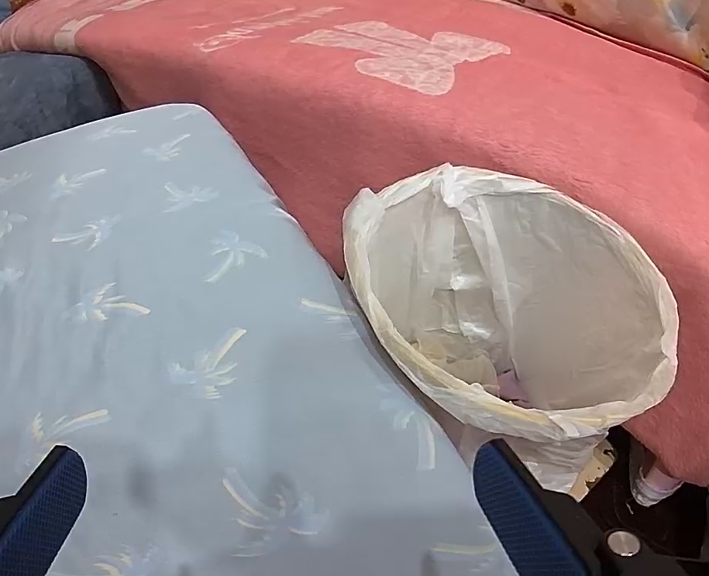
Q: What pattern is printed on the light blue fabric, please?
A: Palm trees
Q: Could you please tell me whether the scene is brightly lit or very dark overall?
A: Brightly lit overall
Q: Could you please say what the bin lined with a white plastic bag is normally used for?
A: It is normally used for collecting rubbish.
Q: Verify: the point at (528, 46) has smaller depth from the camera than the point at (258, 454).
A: No
